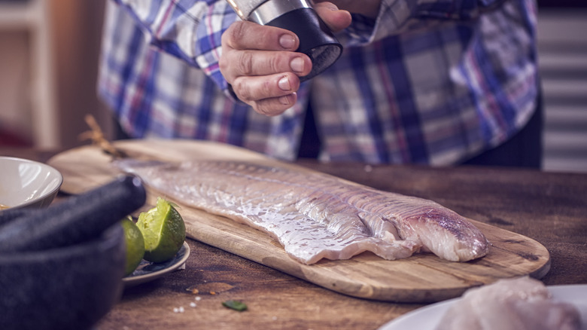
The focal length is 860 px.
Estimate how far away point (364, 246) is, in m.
0.721
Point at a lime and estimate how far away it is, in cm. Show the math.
Location: (162, 231)
Edges: (160, 261), (162, 198)
Size in pixels = √((162 - 160)² + (261 - 198)²) = 63 px
True size ≈ 5.0 cm
Depth = focal length · true size / size in pixels = 860 · 5.0 / 63 = 68.3 cm
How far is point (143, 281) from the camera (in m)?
0.662
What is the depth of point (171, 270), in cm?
68.0
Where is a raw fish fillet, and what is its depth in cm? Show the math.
Location: (316, 210)
Edges: (114, 162), (488, 246)
Size in pixels = √((488 - 114)² + (246 - 162)²) = 383 px
True size ≈ 35.5 cm
Depth = focal length · true size / size in pixels = 860 · 35.5 / 383 = 79.7 cm
